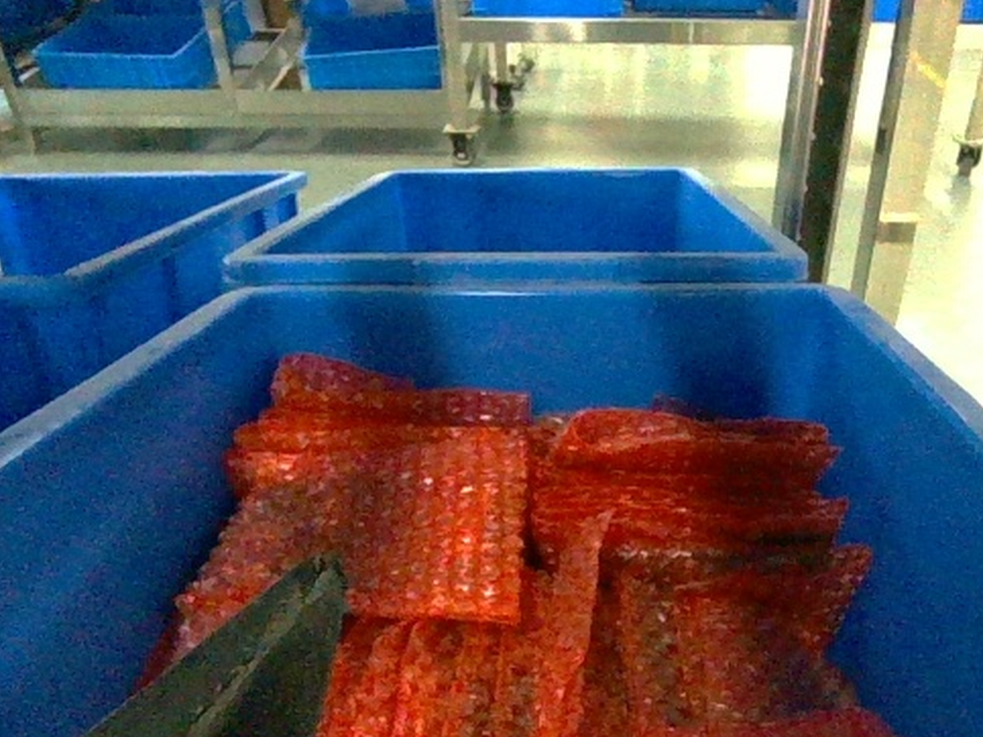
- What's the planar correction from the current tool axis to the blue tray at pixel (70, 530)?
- Left: 196 mm; down: 115 mm
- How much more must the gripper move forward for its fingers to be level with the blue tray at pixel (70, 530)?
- 143 mm
